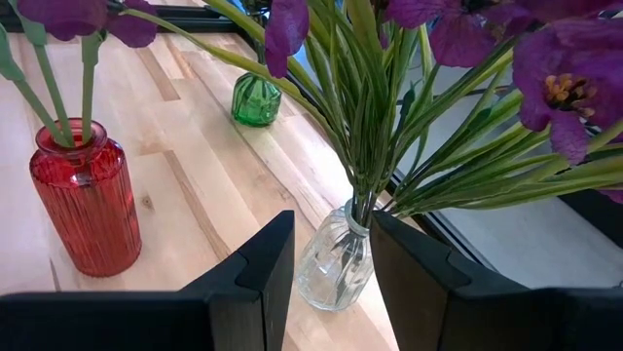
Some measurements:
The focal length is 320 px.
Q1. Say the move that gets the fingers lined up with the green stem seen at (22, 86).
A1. 15.1 cm left, 4.1 cm up

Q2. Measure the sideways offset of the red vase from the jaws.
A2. 15.5 cm left

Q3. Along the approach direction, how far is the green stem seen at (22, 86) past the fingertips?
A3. 6.2 cm

